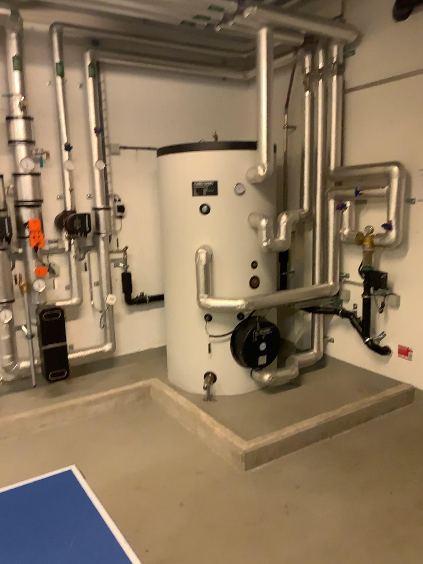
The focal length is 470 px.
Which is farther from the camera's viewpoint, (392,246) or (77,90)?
(77,90)

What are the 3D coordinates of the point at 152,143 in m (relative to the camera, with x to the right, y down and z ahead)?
(-0.54, -1.22, 4.32)

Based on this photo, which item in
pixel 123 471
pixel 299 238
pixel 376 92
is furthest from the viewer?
pixel 299 238

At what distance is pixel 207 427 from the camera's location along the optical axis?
311 centimetres

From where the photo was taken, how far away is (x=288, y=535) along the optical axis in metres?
2.19

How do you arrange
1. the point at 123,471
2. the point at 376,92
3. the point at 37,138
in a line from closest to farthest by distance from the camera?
the point at 123,471 → the point at 376,92 → the point at 37,138

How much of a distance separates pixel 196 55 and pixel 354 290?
264 cm

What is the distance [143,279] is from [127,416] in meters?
1.48

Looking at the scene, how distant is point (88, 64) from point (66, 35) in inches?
10.2

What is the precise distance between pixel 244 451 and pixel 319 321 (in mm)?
1689

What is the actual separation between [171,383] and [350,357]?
154cm

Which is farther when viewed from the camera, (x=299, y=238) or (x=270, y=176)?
(x=270, y=176)

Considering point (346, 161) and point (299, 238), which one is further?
point (299, 238)

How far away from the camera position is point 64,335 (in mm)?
3773

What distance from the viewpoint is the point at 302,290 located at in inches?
146

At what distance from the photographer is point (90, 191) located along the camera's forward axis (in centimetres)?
406

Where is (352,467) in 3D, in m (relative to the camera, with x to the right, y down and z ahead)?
(0.83, 1.11, 2.73)

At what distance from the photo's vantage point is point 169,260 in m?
3.79

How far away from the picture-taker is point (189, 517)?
7.62 ft

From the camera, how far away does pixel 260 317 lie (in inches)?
152

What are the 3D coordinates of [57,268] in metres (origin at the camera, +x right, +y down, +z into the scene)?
(-1.31, -0.06, 4.02)

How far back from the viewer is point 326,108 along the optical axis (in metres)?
3.88

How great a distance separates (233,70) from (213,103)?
42 centimetres
